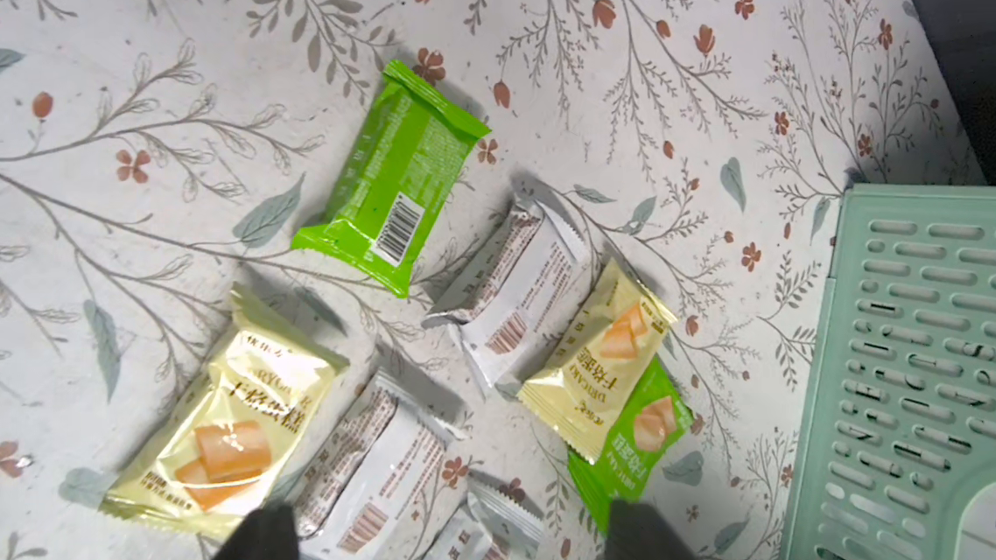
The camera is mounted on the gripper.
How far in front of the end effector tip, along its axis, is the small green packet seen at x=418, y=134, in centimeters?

Around 17.1 cm forward.

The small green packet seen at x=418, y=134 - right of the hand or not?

No

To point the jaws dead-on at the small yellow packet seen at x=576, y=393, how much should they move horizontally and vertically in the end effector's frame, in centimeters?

You'd move 6.4 cm right and 11.7 cm down.

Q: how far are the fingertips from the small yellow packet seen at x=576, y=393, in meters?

0.202 m, roughly.

